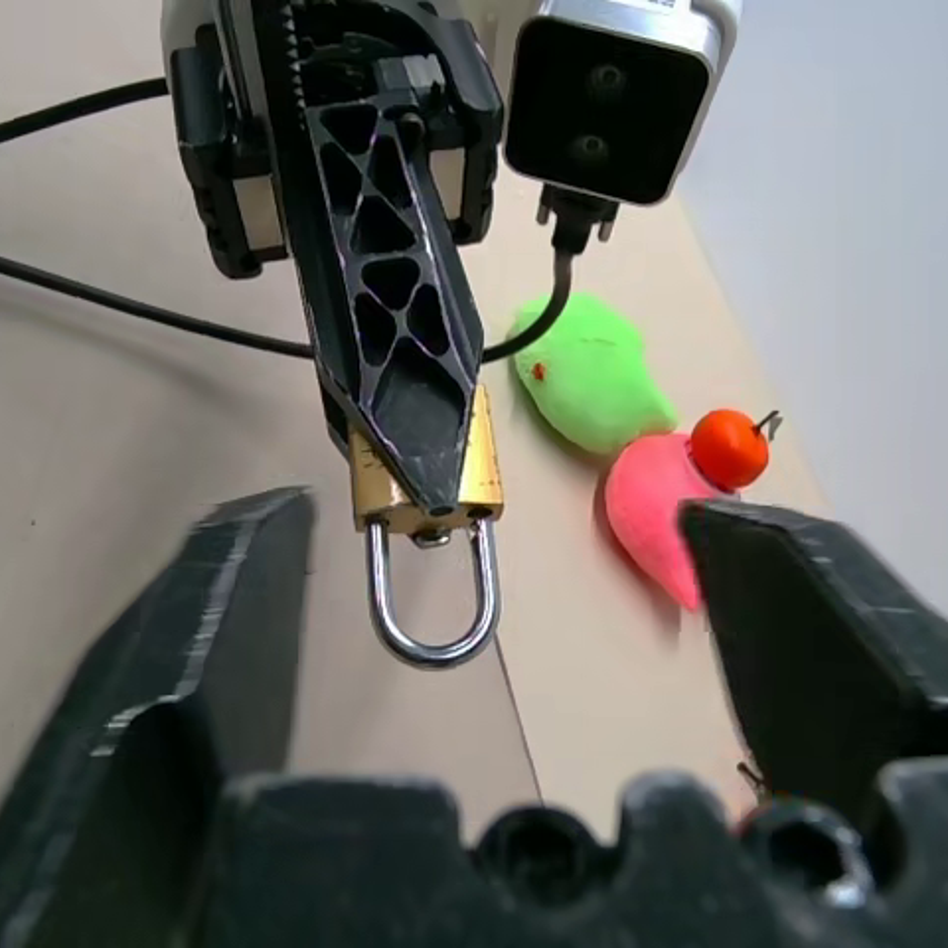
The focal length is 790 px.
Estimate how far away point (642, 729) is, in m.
0.381
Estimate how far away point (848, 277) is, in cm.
64.4
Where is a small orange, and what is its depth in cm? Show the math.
Position in the image: (731, 445)
Opposite edges: (701, 418), (759, 477)
Apparent size = √((759 - 701)² + (477 - 418)²) = 83 px
True size ≈ 4.2 cm
Distance = focal length × true size / apparent size = 790 × 4.2 / 83 = 40.0 cm
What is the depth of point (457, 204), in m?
0.168
